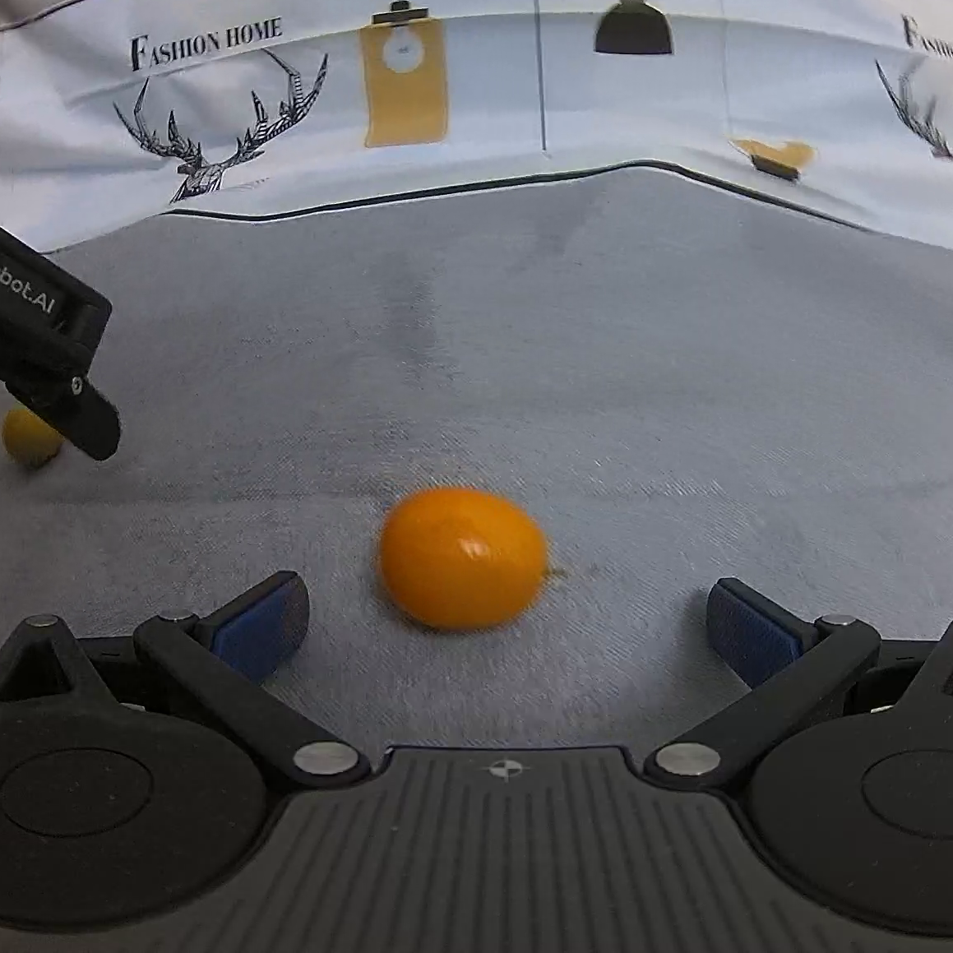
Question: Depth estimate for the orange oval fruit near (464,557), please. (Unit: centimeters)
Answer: around 13.2 cm

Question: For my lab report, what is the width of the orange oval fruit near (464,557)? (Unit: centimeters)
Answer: around 4.1 cm

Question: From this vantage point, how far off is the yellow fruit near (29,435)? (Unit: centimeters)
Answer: around 18.1 cm

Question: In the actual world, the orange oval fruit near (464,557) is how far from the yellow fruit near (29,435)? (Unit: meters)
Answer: around 0.182 m

